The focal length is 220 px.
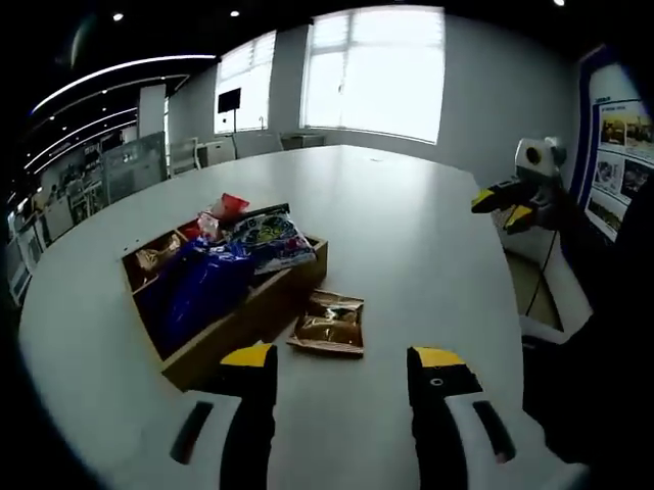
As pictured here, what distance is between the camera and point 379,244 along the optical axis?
1.070 feet

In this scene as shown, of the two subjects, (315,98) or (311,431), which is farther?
(315,98)

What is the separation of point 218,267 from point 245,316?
1.76 inches

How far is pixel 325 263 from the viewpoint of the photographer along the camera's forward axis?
0.807ft

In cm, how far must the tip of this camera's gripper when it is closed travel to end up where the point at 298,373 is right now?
6.1

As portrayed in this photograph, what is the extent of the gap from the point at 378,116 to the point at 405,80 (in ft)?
1.778

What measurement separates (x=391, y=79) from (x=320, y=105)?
0.960 m

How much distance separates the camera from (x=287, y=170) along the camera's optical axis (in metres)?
0.733

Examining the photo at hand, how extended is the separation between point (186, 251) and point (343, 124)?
8.374 feet

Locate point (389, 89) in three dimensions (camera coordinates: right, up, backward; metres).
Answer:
(0.542, 1.702, -1.779)

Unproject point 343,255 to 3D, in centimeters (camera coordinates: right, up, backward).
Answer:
(0.7, -0.9, -29.5)

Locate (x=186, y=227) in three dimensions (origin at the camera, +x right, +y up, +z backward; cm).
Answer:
(-21.5, 3.1, -24.6)

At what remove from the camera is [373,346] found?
0.575 feet

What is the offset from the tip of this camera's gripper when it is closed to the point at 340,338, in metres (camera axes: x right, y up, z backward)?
(0.004, -0.026, -0.048)

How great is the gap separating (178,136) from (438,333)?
6122 millimetres

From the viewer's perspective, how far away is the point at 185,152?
2.136 meters

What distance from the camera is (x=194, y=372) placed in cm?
11.0

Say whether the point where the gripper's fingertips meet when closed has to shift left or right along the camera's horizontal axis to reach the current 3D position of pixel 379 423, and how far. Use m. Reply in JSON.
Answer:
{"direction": "right", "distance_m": 0.032}

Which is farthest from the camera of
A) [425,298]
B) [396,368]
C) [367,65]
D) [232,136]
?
[367,65]

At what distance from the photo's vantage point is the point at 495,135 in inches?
55.66

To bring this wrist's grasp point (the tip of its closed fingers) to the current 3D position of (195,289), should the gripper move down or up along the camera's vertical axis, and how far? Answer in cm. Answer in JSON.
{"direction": "up", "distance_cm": 2.2}

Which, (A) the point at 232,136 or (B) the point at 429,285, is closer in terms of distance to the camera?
(B) the point at 429,285

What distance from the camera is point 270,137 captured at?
146.1cm

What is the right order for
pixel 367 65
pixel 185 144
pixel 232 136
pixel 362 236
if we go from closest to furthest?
pixel 362 236
pixel 232 136
pixel 367 65
pixel 185 144

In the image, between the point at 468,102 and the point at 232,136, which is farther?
the point at 468,102

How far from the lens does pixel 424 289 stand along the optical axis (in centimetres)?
24.4

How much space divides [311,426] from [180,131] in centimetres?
601.8
